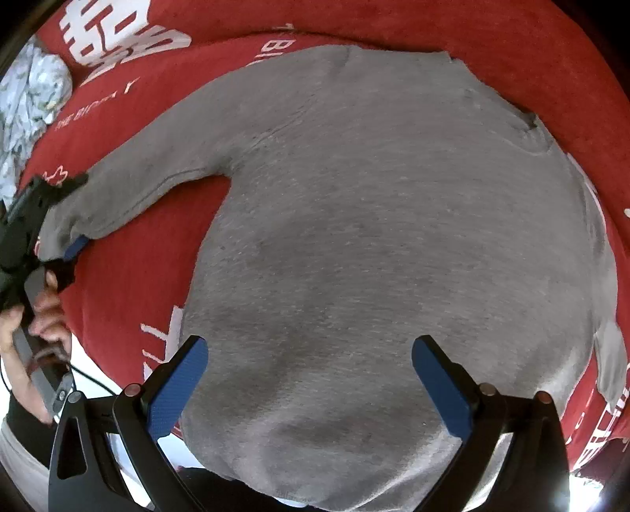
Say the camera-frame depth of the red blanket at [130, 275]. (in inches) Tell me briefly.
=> The depth of the red blanket at [130, 275] is 8 inches.
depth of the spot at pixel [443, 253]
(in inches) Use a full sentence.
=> The camera is separated from the spot at pixel [443, 253] by 5 inches.
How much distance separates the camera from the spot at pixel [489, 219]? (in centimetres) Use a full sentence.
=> From where the picture was taken, the spot at pixel [489, 219] is about 11 centimetres away.
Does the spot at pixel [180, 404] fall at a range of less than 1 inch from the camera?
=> no
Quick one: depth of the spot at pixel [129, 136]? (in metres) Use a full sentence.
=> Along the camera's viewing axis, the spot at pixel [129, 136] is 0.23 metres out.
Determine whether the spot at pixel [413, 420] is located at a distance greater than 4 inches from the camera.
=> yes
